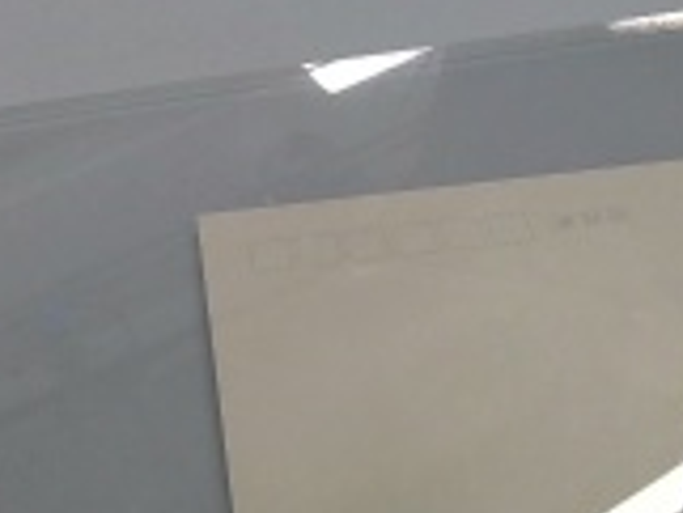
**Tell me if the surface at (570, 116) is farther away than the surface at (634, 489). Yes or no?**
yes

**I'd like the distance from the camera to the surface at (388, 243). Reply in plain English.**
The surface at (388, 243) sits about 8in away.

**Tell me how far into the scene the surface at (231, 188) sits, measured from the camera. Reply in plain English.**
It's 8in away.

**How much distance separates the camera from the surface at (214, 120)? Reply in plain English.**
The depth is 9in.

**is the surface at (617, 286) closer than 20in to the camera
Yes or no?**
yes

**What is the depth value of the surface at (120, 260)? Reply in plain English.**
Around 8in.

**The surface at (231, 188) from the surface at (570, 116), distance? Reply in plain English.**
That's roughly 3in.

